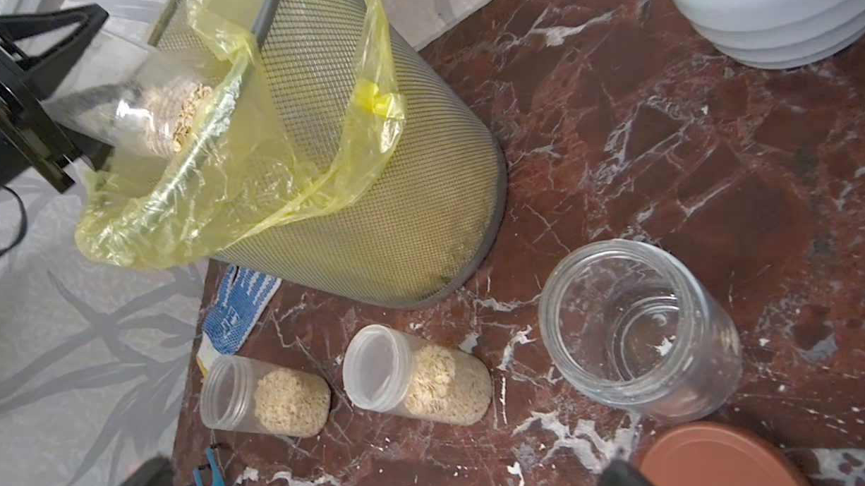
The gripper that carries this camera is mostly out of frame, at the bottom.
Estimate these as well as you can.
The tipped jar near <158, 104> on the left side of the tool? Yep.
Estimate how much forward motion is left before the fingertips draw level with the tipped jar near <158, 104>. Approx. 0.249 m.
